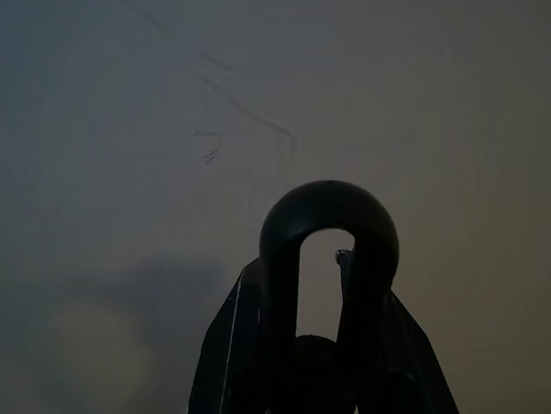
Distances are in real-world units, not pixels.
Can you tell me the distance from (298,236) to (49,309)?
0.324 metres

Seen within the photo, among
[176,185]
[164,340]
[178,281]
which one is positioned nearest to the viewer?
[176,185]

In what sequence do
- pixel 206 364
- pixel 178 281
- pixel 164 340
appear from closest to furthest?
1. pixel 206 364
2. pixel 178 281
3. pixel 164 340

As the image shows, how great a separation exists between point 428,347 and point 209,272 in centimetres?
20.2

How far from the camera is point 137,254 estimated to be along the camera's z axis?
0.834ft

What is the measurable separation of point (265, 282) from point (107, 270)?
0.238 m

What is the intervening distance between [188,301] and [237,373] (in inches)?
8.96

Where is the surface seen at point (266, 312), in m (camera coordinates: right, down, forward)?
(-0.002, 0.023, 0.072)

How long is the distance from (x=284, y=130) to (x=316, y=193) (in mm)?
130

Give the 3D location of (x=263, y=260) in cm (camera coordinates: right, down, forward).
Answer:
(-0.2, 1.1, 6.8)

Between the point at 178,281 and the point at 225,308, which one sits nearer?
the point at 225,308

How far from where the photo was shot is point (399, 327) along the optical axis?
0.243 feet

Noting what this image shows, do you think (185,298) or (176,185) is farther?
(185,298)

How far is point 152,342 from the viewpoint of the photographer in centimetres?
32.0

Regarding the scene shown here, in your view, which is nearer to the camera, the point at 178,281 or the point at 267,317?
the point at 267,317

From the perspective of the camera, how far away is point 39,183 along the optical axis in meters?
0.224

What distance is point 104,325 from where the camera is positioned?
1.017ft

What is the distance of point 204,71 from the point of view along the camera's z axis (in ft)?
0.574

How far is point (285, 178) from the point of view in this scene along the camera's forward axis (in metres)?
0.207

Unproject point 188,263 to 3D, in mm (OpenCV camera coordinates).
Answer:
(-63, 45, 255)

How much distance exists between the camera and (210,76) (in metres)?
0.176

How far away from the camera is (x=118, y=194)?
0.224m

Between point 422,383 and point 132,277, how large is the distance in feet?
0.811
